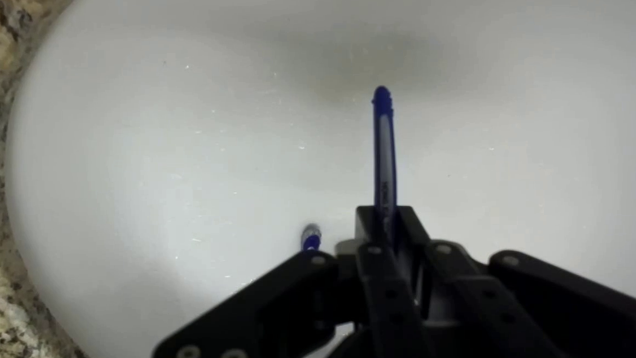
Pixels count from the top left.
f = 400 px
Q: Distance from the point at [34, 331] to the point at [80, 24]? Answer in inches. Digits only.
A: 6.5
Q: Along the viewing direction, how far away is the point at [34, 331]? Answer in inches. Digits only.
A: 8.5
Q: Please verify whether the lens is less than 6 inches from the point at [106, 290]. True or false?
A: False.
Q: How far into the scene is the point at [102, 299], counting from the camera? Answer in inches. Digits only.
A: 9.3
Q: which of the point at [144, 13] and the point at [53, 225] does the camera see from farther away
A: point at [53, 225]
Q: Determine whether the point at [208, 7] is located at a distance greater than 3 inches from the camera. True or false?
A: True.
Q: Is the point at [80, 24] in excess of 11 inches from the lens? True or false?
A: False.
